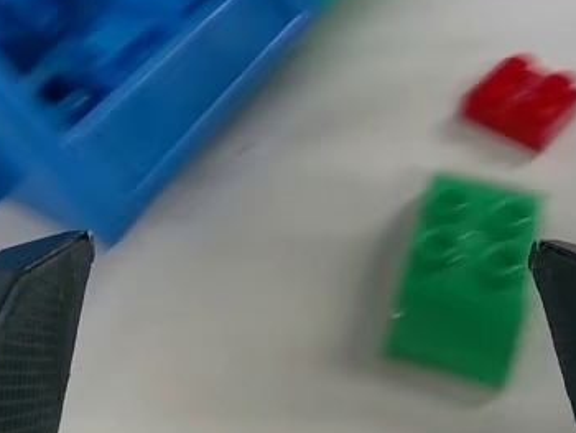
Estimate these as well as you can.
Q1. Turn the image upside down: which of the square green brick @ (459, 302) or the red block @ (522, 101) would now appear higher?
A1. The square green brick.

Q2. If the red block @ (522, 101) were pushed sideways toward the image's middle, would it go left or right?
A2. Left.

